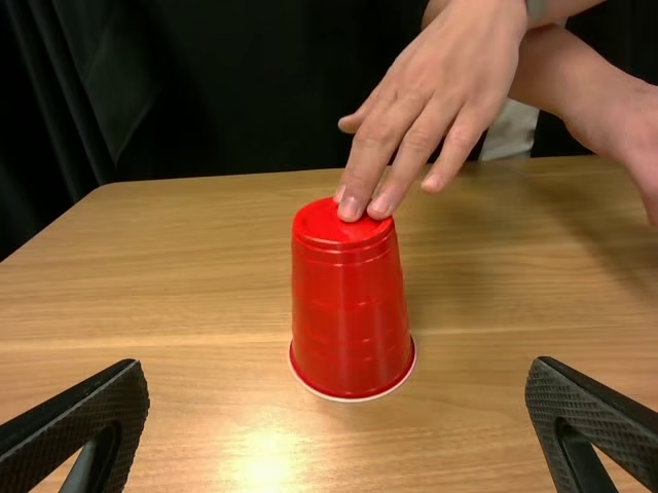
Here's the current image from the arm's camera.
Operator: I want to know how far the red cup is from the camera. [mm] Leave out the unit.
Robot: 248
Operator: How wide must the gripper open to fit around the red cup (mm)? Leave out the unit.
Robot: 70
